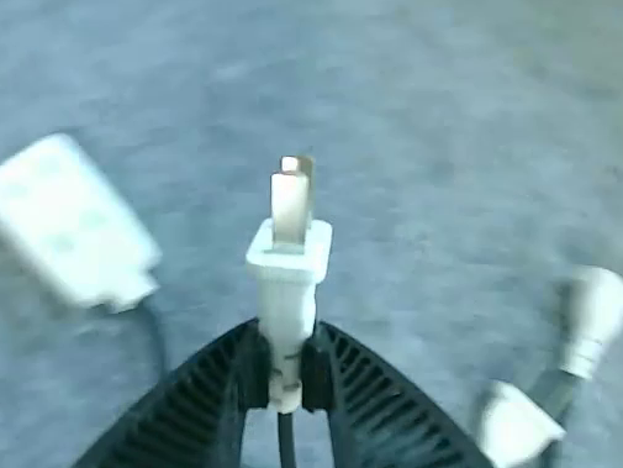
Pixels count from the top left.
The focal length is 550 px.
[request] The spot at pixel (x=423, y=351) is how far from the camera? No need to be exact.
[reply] 19 cm.
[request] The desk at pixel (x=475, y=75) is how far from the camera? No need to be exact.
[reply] 23 cm.
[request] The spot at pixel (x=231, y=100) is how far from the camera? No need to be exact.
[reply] 21 cm.
